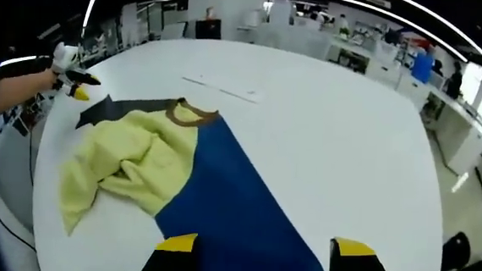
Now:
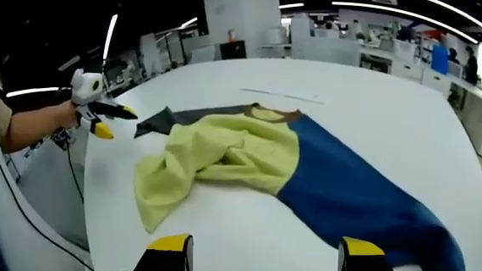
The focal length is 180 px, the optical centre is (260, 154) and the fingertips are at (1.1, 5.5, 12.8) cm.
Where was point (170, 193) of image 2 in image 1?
[79, 200]
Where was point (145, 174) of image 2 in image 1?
[63, 177]
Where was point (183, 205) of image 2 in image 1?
[88, 214]
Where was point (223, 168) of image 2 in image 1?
[116, 182]
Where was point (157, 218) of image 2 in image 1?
[70, 224]
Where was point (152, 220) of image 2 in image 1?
[68, 225]
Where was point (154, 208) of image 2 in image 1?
[66, 214]
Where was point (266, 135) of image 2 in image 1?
[171, 142]
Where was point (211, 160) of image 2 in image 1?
[110, 171]
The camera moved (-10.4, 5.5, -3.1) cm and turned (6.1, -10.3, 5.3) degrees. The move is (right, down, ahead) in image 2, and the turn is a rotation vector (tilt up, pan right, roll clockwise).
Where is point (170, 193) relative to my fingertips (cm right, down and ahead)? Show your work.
Same point in image 1: (79, 200)
Lens distortion: too large to triangulate
Estimated depth ≈ 21.9 cm
Right of the camera ≈ -12.3 cm
Down from the camera ≈ 5.3 cm
From the fingertips = (right, down, depth) − fingertips = (-12.3, 5.3, 21.9) − (1.1, 5.5, 12.8) = (-13.4, -0.2, 9.1) cm
Between the fingers? no
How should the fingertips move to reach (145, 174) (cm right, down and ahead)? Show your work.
Same point in image 1: (63, 177)
Lens distortion: too large to triangulate
Estimated depth ≈ 22.9 cm
Right of the camera ≈ -17.4 cm
Down from the camera ≈ 3.1 cm
From the fingertips = (right, down, depth) − fingertips = (-17.4, 3.1, 22.9) − (1.1, 5.5, 12.8) = (-18.5, -2.4, 10.1) cm
Between the fingers? no
